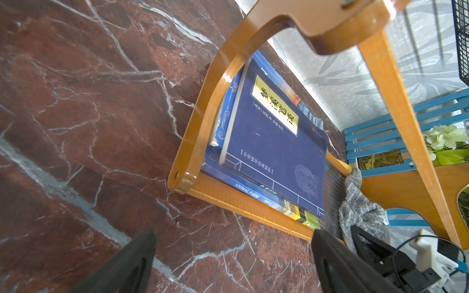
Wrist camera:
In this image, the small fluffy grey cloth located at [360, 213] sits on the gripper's right.
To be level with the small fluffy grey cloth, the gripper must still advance 20.1 cm.
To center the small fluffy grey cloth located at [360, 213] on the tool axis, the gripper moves 28.5 cm right and 20.3 cm down.
